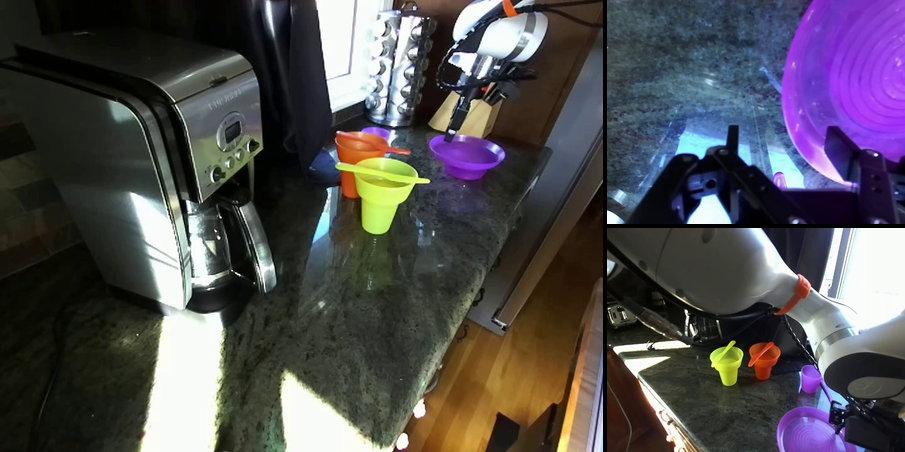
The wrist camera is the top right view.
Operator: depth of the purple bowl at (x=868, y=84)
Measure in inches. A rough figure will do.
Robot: 6 in
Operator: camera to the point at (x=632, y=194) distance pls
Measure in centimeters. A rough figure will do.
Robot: 26 cm
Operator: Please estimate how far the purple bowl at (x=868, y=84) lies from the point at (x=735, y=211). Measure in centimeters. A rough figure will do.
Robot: 12 cm
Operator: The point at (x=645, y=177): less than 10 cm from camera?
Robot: no
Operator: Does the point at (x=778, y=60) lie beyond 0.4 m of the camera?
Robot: no
